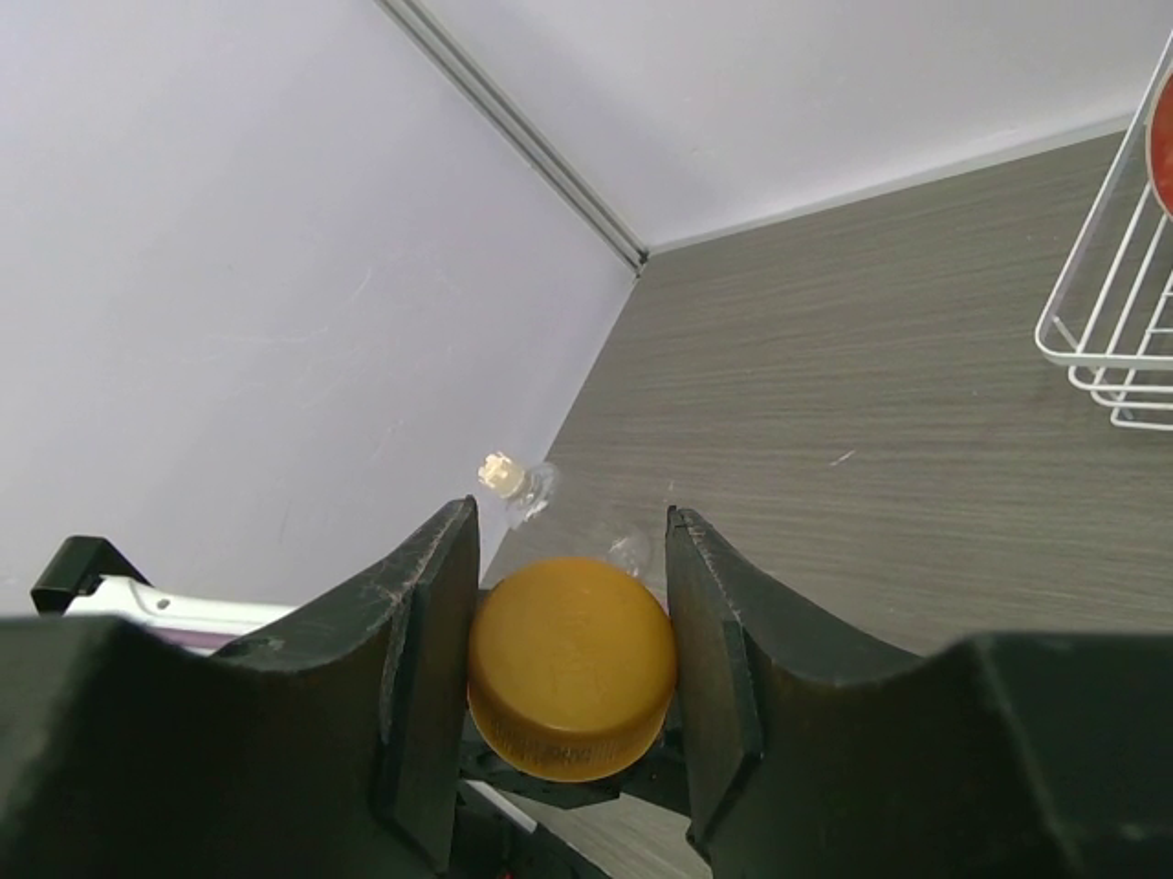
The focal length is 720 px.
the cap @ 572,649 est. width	3.5 cm
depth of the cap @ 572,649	12.2 cm
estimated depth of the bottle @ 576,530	80.2 cm
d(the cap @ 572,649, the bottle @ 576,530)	68.3 cm
